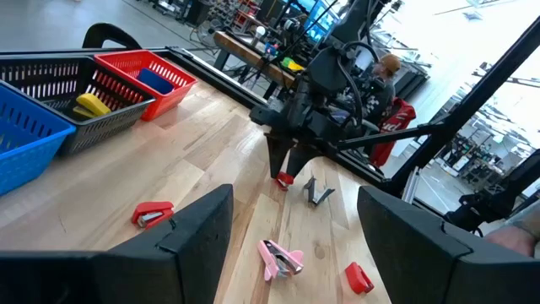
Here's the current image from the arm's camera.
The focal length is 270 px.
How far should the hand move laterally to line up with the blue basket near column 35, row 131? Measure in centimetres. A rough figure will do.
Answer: 23 centimetres to the left
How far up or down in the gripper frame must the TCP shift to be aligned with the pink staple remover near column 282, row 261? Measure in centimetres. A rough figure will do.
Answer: 17 centimetres down
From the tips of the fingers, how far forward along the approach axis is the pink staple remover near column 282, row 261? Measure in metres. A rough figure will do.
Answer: 0.16 metres
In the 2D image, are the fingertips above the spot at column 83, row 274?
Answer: Yes
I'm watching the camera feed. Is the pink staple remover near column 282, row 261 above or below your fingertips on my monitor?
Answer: Below
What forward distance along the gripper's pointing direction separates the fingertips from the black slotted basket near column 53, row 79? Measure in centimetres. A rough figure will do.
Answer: 25 centimetres
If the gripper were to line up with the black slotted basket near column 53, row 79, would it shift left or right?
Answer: Left
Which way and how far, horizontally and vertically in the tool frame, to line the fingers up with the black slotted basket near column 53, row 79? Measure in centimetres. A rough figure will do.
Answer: 28 centimetres to the left, 3 centimetres up
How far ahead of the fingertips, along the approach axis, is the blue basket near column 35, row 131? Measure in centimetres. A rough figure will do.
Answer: 15 centimetres
